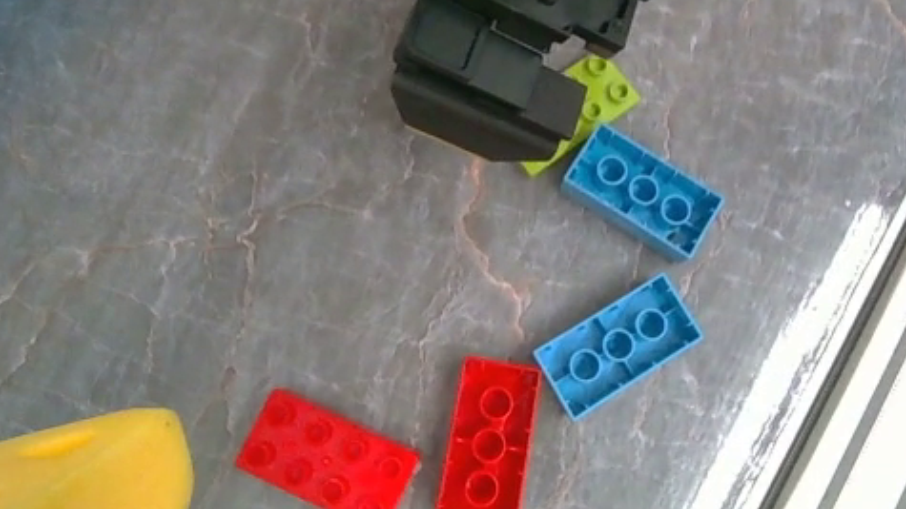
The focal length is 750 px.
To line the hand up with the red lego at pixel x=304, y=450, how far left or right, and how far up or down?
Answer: 97 millimeters to the left / 152 millimeters down.
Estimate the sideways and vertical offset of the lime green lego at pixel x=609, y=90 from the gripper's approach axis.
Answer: 23 millimeters to the right / 46 millimeters down.
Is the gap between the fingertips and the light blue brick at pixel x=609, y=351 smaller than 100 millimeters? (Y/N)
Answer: N.
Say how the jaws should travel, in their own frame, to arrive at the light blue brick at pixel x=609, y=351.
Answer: 22 millimeters to the right / 133 millimeters down / 178 millimeters forward.
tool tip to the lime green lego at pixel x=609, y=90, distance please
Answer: 261 millimeters.
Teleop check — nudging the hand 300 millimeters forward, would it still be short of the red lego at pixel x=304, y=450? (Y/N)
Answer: N.
